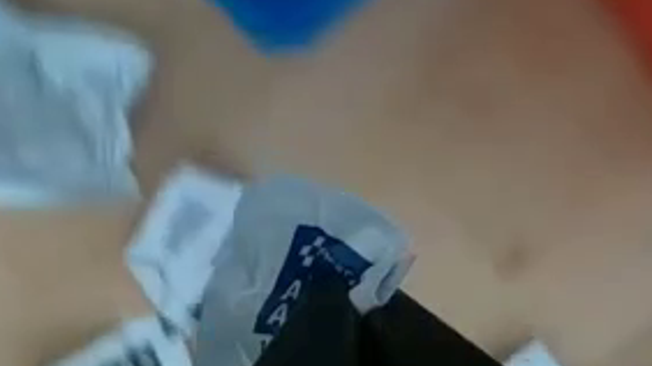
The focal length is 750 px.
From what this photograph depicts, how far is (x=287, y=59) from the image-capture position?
197mm

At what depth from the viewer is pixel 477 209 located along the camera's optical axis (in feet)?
0.73

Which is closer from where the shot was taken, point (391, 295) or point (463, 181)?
point (391, 295)

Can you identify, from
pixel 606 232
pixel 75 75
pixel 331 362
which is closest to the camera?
pixel 331 362

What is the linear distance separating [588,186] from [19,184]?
0.16 m

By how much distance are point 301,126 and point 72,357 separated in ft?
0.31

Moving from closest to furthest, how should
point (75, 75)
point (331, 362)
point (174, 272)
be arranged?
point (331, 362), point (75, 75), point (174, 272)

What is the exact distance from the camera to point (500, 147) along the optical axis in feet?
0.71

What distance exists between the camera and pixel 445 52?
0.670 ft

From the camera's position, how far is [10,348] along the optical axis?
21.0cm

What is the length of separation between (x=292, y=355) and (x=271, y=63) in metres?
0.13

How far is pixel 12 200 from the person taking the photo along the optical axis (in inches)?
7.66

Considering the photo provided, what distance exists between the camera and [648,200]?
0.23 m

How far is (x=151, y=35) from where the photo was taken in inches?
7.42

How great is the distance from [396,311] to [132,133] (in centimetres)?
12.2

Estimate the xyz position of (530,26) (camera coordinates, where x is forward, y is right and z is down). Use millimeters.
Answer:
(206, 55, -42)

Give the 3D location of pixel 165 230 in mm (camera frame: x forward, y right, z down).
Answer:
(205, -45, 13)

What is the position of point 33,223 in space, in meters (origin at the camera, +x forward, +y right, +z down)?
(0.199, -0.080, 0.011)

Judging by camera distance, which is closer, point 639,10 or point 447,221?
point 639,10

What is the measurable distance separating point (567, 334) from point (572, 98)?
0.08 meters

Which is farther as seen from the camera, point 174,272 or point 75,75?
point 174,272

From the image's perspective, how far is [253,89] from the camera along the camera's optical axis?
0.20 m
